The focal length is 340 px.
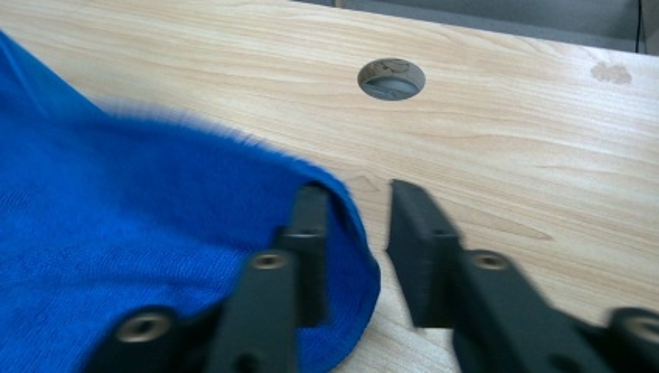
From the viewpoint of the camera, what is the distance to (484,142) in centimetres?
21.1

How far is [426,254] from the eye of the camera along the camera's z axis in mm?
72

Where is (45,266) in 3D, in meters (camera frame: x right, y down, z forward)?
(-0.144, 0.041, 0.171)

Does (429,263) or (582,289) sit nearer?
(429,263)

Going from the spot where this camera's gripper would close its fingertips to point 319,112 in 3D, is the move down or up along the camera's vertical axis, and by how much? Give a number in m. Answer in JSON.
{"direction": "up", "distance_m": 0.058}

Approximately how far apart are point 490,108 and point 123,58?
299 mm

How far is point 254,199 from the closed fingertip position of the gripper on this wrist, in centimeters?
5.5

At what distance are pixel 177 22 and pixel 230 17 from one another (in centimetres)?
5.1

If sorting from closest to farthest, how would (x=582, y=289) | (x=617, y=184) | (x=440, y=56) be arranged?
1. (x=582, y=289)
2. (x=617, y=184)
3. (x=440, y=56)

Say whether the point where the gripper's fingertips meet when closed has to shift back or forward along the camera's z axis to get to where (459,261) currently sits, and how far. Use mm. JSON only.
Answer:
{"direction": "back", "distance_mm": 43}

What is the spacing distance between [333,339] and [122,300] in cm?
10.0

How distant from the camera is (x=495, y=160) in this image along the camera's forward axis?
20.2cm

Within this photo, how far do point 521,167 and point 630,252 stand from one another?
0.07 metres

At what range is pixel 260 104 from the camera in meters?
0.24

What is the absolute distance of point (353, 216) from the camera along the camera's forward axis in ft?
0.38

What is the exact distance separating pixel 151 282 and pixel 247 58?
0.19m

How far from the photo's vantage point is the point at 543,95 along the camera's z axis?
232mm

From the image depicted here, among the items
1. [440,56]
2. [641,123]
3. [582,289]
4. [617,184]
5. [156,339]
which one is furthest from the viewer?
[440,56]

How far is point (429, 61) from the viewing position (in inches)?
10.25

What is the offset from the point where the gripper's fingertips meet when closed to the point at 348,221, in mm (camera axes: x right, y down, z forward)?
(-2, 6, 7)

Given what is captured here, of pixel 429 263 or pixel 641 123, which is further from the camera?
pixel 641 123

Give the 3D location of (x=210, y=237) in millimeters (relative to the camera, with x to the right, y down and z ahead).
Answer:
(-58, 25, 167)

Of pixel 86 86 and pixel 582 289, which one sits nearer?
pixel 582 289

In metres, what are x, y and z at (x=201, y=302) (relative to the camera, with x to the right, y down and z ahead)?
(-0.056, 0.051, 0.148)

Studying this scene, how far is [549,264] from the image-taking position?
0.16 m

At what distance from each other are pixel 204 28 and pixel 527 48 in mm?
276

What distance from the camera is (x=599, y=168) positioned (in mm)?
194
